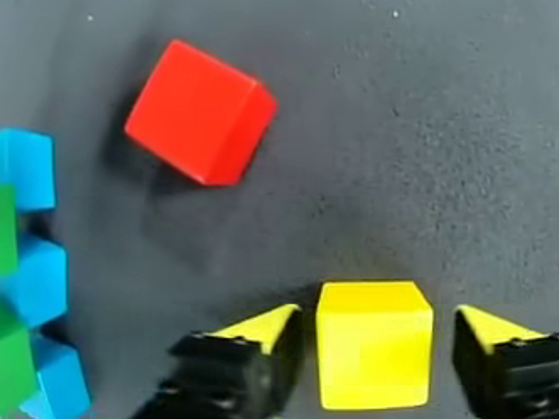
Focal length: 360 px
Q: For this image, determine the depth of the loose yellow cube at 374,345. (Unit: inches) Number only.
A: 3.3
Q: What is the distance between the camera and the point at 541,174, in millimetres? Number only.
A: 100
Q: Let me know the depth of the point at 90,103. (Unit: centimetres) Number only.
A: 12.9
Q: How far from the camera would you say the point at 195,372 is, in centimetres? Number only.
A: 7.5
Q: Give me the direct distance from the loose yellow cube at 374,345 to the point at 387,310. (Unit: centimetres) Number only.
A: 1.0
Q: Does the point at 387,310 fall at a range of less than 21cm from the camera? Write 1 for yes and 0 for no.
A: 1
